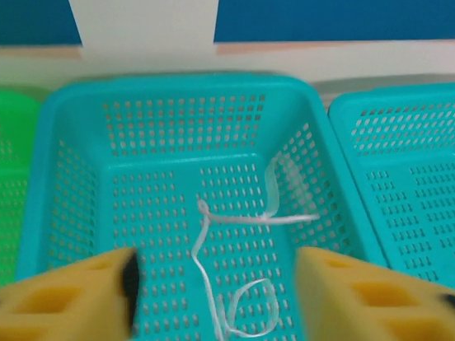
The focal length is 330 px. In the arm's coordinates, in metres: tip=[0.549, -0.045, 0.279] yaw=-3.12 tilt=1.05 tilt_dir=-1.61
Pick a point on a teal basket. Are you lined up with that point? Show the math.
Teal basket: at (130, 150)
Spot straight below the gripper: (188, 332)
Offset right in the image ≈ -0.072 m
Offset up in the image ≈ 0.173 m
Image right, in the arm's axes = (cos(yaw), sin(yaw)) = (cos(-3.12), sin(-3.12)) = (-1.000, -0.022)
Image up, in the arm's axes = (-sin(yaw), cos(yaw)) = (0.022, -1.000)
Move = offset right × image right + offset up × image up = -0.072 × (-1.000, -0.022) + 0.173 × (0.022, -1.000) = (0.076, -0.171) m
Target = tip + move = (0.549, -0.045) + (0.076, -0.171) = (0.625, -0.216) m
Length of the move = √(0.076² + (-0.171)²) = 0.187 m
Lined up (within 0.02 m)? 0.187 ≥ 0.02, so no
